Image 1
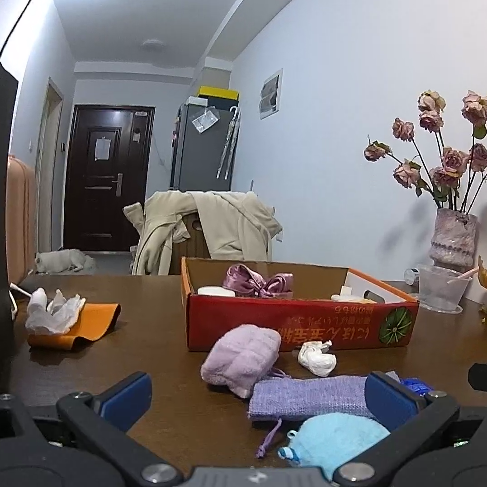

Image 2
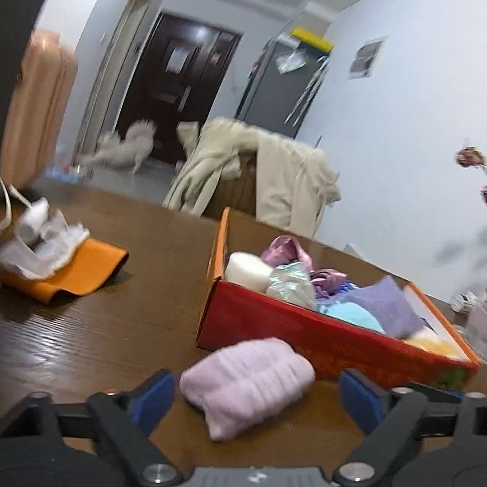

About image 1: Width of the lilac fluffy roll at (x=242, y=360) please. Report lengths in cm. roughly 5.9 centimeters
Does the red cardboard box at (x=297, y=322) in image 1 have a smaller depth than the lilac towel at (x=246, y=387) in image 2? no
